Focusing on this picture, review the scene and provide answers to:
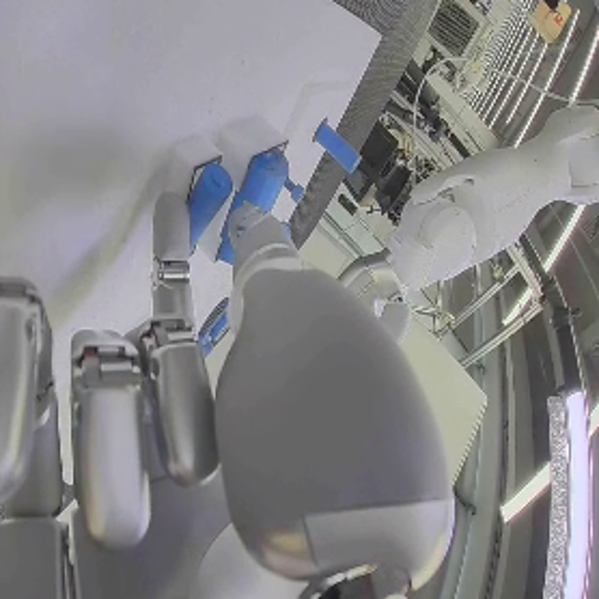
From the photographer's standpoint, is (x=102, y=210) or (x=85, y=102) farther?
(x=102, y=210)

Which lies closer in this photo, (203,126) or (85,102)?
(85,102)

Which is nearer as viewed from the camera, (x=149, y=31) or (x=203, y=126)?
(x=149, y=31)

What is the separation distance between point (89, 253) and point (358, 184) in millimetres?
2058

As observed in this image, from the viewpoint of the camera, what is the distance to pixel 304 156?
0.272m

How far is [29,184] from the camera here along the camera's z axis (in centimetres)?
5.3

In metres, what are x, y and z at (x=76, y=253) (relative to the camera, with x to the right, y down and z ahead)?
(-0.081, -0.014, 0.085)

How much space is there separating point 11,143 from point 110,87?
1.23 inches

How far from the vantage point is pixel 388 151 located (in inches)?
71.06

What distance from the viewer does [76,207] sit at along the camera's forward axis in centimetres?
7.4

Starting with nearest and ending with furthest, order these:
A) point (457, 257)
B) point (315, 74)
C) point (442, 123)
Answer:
point (315, 74) < point (457, 257) < point (442, 123)

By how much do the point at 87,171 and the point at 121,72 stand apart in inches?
1.09

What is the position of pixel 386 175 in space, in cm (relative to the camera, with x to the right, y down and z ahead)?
(60.4, -64.8, 188.7)

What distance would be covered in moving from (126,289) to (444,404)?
4.526 ft

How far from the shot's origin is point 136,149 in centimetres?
8.6

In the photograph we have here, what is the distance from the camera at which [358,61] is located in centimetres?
24.9

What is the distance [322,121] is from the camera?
0.822 ft

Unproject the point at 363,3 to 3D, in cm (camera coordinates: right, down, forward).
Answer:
(6.1, -17.9, 18.3)

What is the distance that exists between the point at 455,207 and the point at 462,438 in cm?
118.7

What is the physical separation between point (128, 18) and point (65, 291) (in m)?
0.086

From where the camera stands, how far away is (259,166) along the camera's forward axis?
5.50 inches

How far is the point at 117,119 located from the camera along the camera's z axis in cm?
7.1

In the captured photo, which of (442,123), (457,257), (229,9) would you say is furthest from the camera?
(442,123)
